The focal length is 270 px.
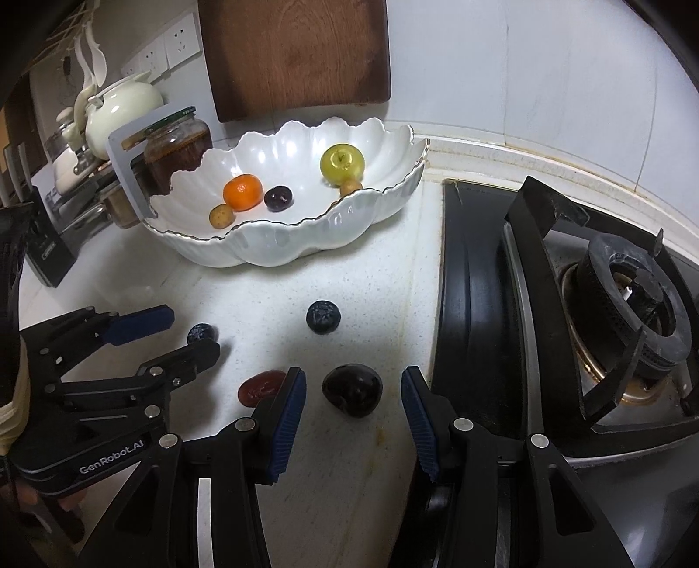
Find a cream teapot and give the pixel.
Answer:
(117, 109)

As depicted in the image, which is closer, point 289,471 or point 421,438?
point 421,438

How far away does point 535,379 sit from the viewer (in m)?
0.12

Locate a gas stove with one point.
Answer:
(612, 306)

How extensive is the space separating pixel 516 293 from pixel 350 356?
122mm

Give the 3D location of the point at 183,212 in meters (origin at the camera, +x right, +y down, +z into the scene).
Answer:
(-0.182, -0.094, 0.235)

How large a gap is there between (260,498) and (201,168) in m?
0.35

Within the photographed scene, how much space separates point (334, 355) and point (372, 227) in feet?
0.42

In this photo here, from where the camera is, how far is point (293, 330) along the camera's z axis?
17.3 cm

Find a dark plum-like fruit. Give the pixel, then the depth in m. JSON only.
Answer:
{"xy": [351, 389], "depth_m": 0.121}

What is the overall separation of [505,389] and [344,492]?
0.10 m

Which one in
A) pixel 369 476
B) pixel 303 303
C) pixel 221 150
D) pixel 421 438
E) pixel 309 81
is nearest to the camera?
pixel 421 438

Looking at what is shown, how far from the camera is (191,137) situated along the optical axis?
0.825ft

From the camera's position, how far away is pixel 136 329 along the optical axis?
13.6 centimetres

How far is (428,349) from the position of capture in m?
0.15

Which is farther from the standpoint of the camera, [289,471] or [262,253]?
[262,253]

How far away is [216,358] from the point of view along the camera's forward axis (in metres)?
0.14

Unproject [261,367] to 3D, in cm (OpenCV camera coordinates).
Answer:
(-5.7, 4.1, 15.7)

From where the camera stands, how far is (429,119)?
28.7cm

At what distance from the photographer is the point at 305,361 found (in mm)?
158
